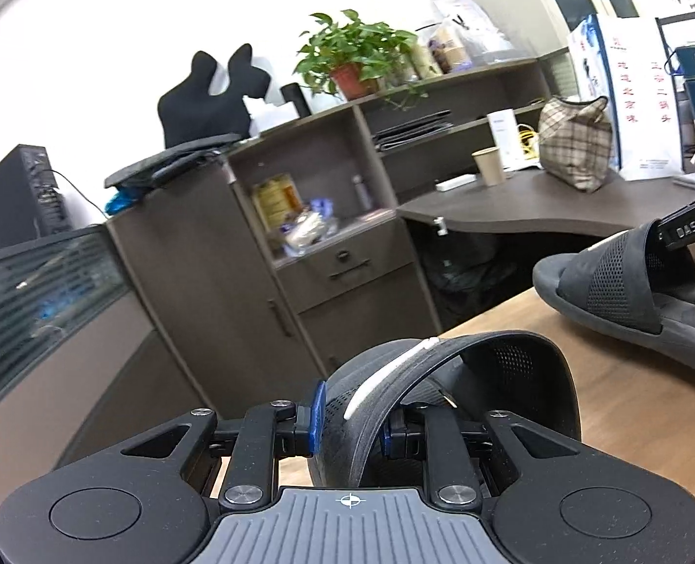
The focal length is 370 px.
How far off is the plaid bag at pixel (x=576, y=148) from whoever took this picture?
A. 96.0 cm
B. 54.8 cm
B
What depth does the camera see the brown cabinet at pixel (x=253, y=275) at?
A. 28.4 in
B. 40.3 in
B
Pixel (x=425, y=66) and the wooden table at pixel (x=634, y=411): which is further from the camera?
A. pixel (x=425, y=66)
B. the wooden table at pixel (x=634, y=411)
A
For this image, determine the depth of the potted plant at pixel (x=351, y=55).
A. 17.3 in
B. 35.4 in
B
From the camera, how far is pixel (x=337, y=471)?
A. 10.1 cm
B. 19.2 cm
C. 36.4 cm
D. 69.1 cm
A
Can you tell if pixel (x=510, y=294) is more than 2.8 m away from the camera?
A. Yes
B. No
B
